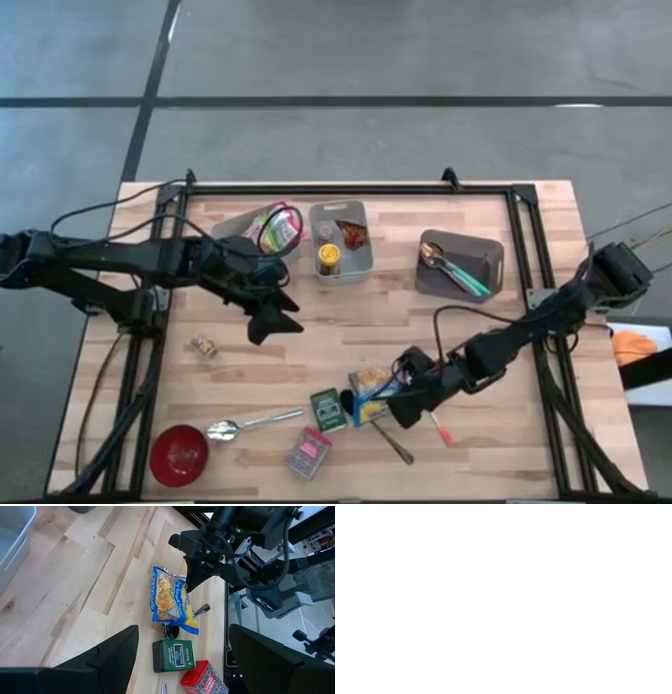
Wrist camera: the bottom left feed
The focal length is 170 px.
**Tell me the distance from the viewpoint to the packet located at x=170, y=599.**
0.343 m

**What's the sideways correction so the jaws line up with the packet located at x=170, y=599?**
left: 0.008 m

